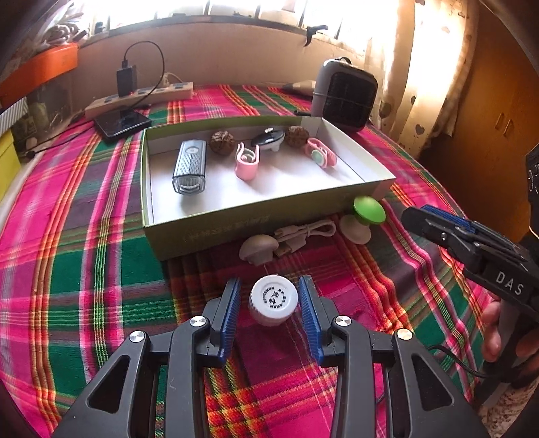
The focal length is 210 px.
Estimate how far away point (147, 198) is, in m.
0.138
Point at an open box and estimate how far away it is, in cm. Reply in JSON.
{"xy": [236, 232], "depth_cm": 14.3}
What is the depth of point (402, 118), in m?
0.673
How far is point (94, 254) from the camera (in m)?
0.118
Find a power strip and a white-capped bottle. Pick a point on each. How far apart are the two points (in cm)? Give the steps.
Power strip: pixel (139, 94), depth: about 30.0 cm
White-capped bottle: pixel (274, 300), depth: about 11.0 cm
Gap in the image plane: about 42.1 cm
Depth gap = 30.0 - 11.0 = 19.0 cm
Straight-line distance = sqrt(gap in the image plane^2 + depth gap^2) = sqrt(42.1^2 + 19.0^2) = 46.2 cm
